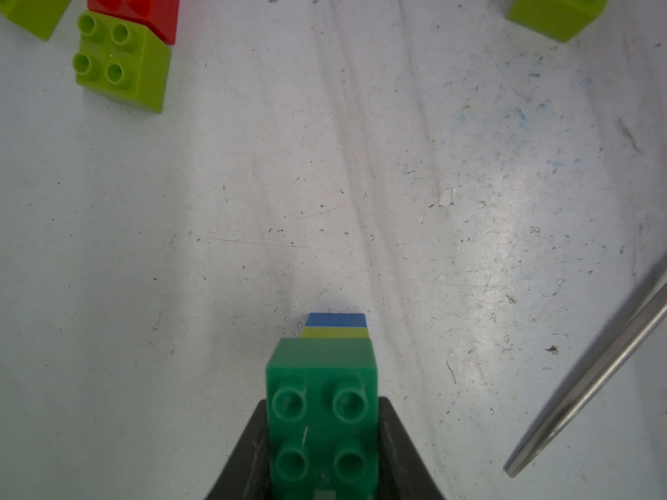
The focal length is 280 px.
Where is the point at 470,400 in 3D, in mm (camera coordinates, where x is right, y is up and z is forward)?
(73, -76, 155)

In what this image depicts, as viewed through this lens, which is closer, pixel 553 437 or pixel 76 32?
pixel 76 32

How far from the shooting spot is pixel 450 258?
14.6 centimetres

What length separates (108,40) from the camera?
0.399ft

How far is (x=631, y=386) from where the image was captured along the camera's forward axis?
15.2 centimetres

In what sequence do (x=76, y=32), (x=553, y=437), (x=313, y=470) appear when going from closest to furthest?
(x=313, y=470) < (x=76, y=32) < (x=553, y=437)

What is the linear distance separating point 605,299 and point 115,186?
0.257 metres

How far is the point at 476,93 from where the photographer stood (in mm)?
137

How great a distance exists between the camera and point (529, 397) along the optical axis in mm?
154

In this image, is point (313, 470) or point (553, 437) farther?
point (553, 437)

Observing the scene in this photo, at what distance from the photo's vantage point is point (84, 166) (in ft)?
0.463

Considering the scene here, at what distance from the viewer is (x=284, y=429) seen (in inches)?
2.84

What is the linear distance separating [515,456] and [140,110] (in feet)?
0.859

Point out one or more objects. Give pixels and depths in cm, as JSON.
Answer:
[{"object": "dark green brick", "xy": [322, 408], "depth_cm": 7.2}]

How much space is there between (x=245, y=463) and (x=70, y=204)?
15.8cm

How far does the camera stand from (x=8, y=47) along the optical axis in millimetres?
134

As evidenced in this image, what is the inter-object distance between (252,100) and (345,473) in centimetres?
14.5

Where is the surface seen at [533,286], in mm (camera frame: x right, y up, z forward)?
(101, -17, 147)
